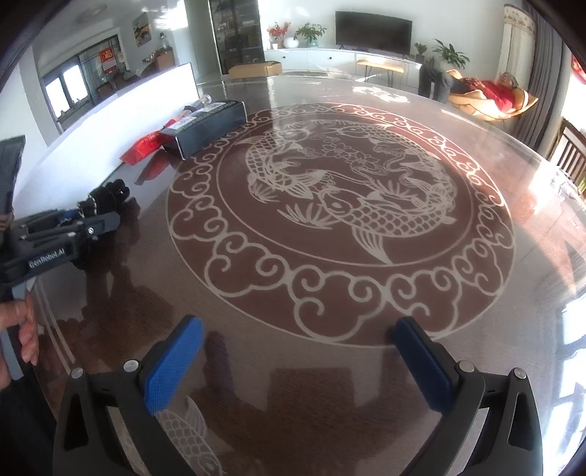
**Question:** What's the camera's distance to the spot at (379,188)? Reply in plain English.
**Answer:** The camera is separated from the spot at (379,188) by 17.5 cm.

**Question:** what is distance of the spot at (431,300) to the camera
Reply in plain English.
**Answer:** Looking through the camera, the spot at (431,300) is about 11.4 cm away.

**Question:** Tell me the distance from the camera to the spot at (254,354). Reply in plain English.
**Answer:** The picture puts the spot at (254,354) at a depth of 10.6 cm.

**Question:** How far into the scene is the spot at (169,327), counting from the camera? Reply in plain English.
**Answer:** The picture puts the spot at (169,327) at a depth of 11.6 cm.

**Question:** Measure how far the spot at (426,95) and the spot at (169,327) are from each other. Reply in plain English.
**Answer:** The distance of the spot at (426,95) from the spot at (169,327) is about 209.1 cm.

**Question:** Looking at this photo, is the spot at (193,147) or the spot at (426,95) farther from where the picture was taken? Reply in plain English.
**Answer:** In this photo, of the spot at (193,147) and the spot at (426,95), the more distant one is the spot at (426,95).

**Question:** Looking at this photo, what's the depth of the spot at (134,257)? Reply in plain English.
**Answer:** The spot at (134,257) sits 15.2 cm from the camera.

